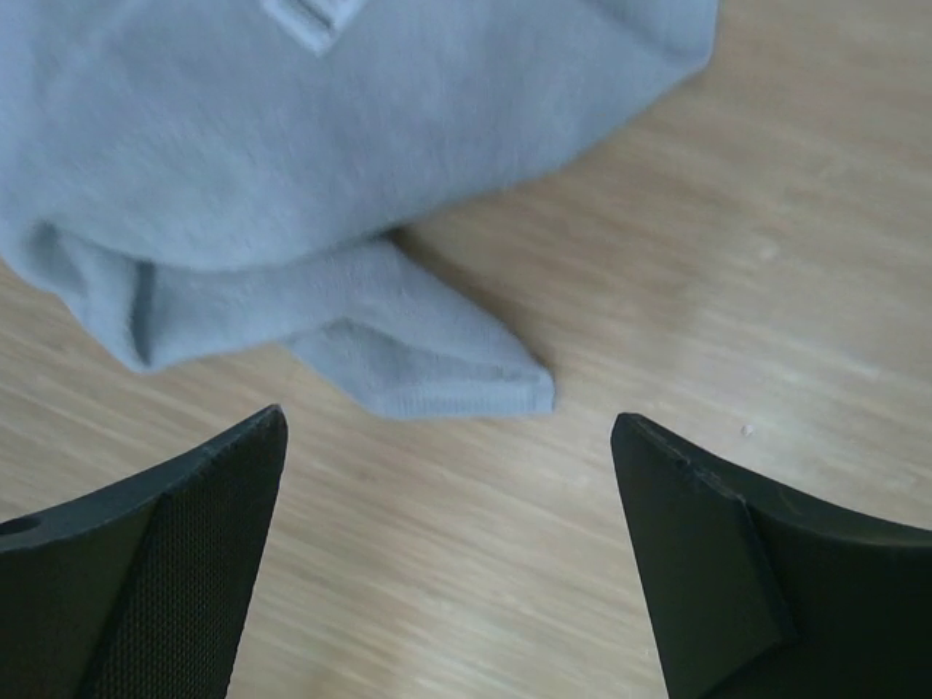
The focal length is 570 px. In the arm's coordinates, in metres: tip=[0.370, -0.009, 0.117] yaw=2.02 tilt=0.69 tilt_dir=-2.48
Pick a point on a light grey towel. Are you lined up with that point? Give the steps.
Light grey towel: pixel (211, 159)
Going straight down, the gripper lands at: (490, 359)
Offset right in the image ≈ -0.099 m
Offset up in the image ≈ 0.074 m
Image right, in the arm's axes = (cos(yaw), sin(yaw)) = (cos(2.02), sin(2.02)) = (-0.434, 0.901)
Image up, in the arm's axes = (-sin(yaw), cos(yaw)) = (-0.901, -0.434)
Move = offset right · image right + offset up · image up = -0.099 · (-0.434, 0.901) + 0.074 · (-0.901, -0.434) = (-0.024, -0.121) m
Goal = tip + move = (0.370, -0.009) + (-0.024, -0.121) = (0.346, -0.130) m
Length of the move = √((-0.024)² + (-0.121)²) = 0.123 m
Lined up (within 0.02 m)? 0.123 ≥ 0.02, so no
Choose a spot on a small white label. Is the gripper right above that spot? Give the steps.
Small white label: pixel (315, 22)
Going straight down, the gripper lands at: (490, 359)
Offset right in the image ≈ -0.066 m
Offset up in the image ≈ 0.124 m
Image right, in the arm's axes = (cos(yaw), sin(yaw)) = (cos(2.02), sin(2.02)) = (-0.434, 0.901)
Image up, in the arm's axes = (-sin(yaw), cos(yaw)) = (-0.901, -0.434)
Move = offset right · image right + offset up · image up = -0.066 · (-0.434, 0.901) + 0.124 · (-0.901, -0.434) = (-0.083, -0.113) m
Goal = tip + move = (0.370, -0.009) + (-0.083, -0.113) = (0.287, -0.122) m
Length of the move = √((-0.083)² + (-0.113)²) = 0.140 m
Lined up (within 0.02 m)? 0.140 ≥ 0.02, so no
